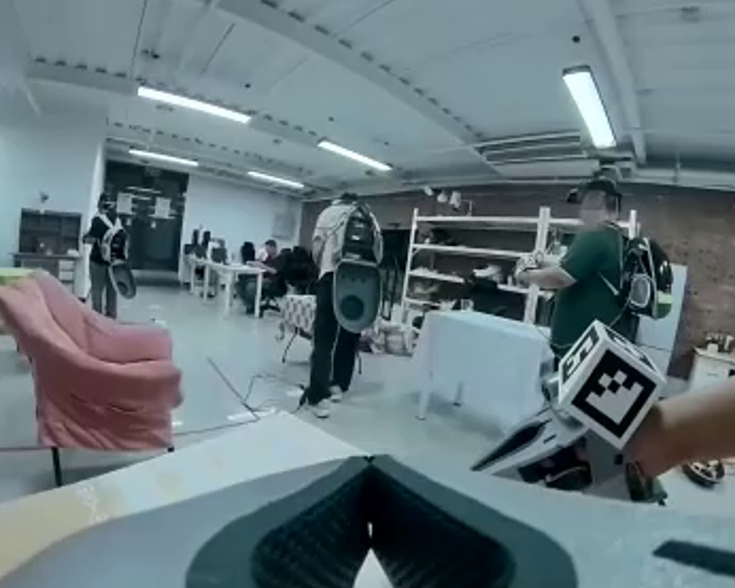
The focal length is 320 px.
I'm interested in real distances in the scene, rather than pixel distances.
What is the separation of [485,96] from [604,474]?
11.804ft

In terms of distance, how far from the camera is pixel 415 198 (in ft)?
15.69

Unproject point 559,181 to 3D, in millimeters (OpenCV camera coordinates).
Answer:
(2520, -1485, 3753)

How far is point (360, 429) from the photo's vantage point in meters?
2.00

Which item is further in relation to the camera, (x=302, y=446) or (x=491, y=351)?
(x=491, y=351)

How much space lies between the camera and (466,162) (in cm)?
438.7

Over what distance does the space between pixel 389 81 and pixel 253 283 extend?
11.017ft

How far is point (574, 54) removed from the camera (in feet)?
6.28

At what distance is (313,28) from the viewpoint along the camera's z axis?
7.083 feet

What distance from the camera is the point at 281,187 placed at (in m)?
5.21

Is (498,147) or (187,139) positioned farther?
(187,139)

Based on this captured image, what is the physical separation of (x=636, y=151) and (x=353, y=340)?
3.59m

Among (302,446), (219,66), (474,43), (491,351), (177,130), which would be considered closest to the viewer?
(302,446)

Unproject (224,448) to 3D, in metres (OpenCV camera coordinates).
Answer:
(-0.205, 0.222, 0.408)

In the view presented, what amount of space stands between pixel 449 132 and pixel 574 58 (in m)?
1.66

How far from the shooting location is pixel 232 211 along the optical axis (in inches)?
191.56

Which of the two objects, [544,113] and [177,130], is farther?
[177,130]

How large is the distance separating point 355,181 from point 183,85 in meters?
2.80

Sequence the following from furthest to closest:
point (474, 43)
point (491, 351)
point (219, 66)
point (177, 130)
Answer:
point (177, 130) → point (219, 66) → point (474, 43) → point (491, 351)

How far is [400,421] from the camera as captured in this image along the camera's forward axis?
7.181 feet

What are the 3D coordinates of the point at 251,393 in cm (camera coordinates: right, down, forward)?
(-84.9, 73.4, 221.9)

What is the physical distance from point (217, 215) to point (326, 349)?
3.78 metres

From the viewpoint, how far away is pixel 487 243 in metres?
4.32
